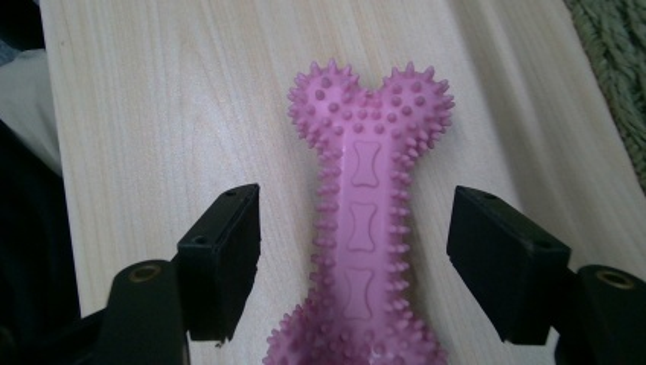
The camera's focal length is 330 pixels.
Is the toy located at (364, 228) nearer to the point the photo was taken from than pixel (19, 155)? yes
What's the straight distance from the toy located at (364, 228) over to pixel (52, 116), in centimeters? 26.2 centimeters
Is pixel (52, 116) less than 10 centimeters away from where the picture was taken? no
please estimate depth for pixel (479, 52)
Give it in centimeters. 14.1 centimeters
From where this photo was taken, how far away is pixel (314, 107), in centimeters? 11.7 centimeters
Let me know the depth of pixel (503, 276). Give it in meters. 0.073 meters
